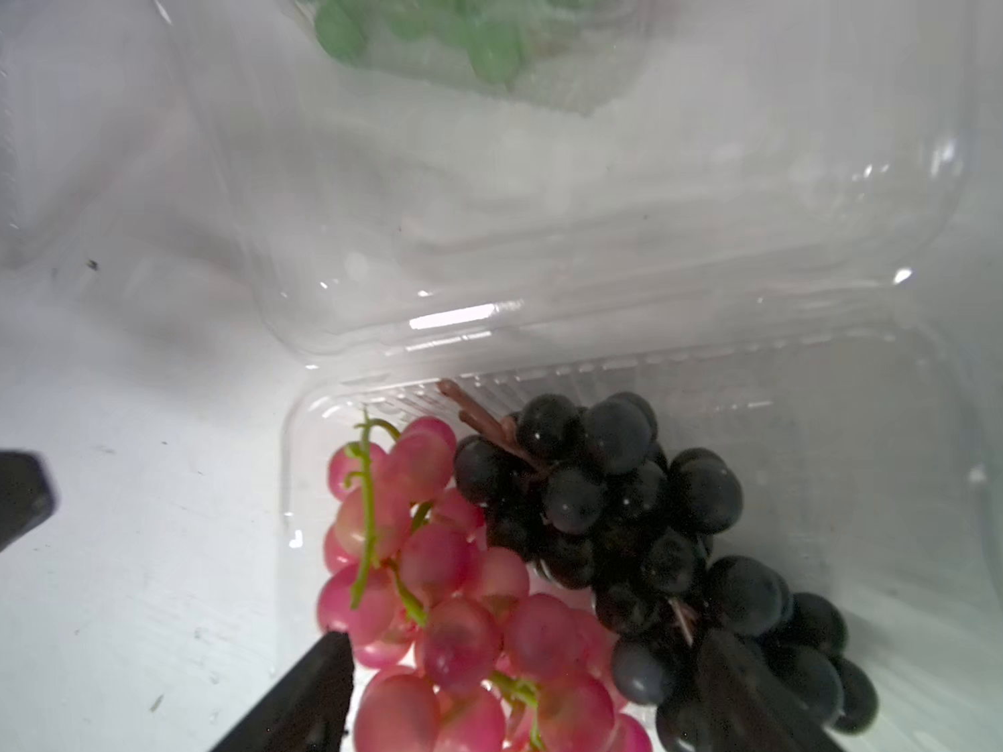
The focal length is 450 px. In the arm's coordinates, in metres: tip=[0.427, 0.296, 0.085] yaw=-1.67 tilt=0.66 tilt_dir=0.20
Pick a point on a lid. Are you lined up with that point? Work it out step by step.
Lid: at (582, 229)
Going straight down, the gripper lands at: (538, 638)
Gap right in the image: about 0.006 m
Gap up in the image: about 0.123 m
Image right, in the arm's axes = (cos(yaw), sin(yaw)) = (cos(-1.67), sin(-1.67)) = (-0.099, -0.995)
Image up, in the arm's axes = (-sin(yaw), cos(yaw)) = (0.995, -0.099)
Move = gap right * image right + gap up * image up = 0.006 * (-0.099, -0.995) + 0.123 * (0.995, -0.099) = (0.122, -0.018) m
Goal = tip + move = (0.427, 0.296) + (0.122, -0.018) = (0.549, 0.278) m
Length of the move = sqrt(0.122^2 + (-0.018)^2) = 0.123 m
Lined up (within 0.02 m)? 0.123 >= 0.02, so no
